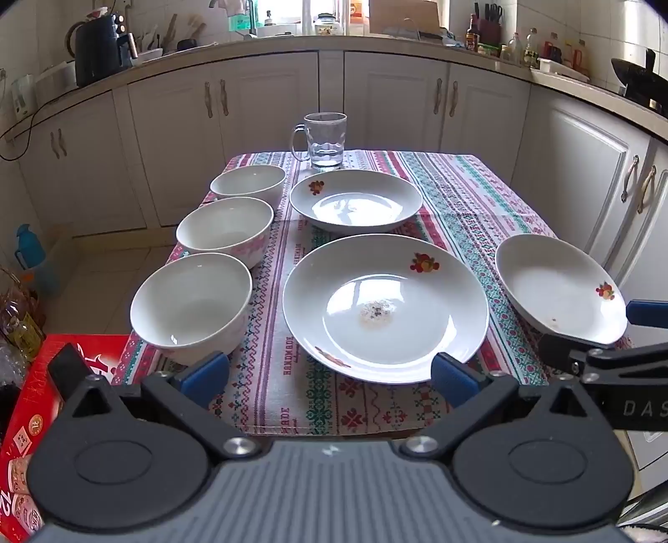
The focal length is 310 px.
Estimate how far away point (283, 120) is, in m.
1.01
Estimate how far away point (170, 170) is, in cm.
109.4
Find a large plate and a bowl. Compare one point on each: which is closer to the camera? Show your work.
Large plate: at (349, 202), depth: about 45.0 cm
Bowl: at (372, 306), depth: about 28.8 cm
Compare the depths: 28.8 < 45.0
Closer to the camera: bowl
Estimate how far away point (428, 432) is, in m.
0.06
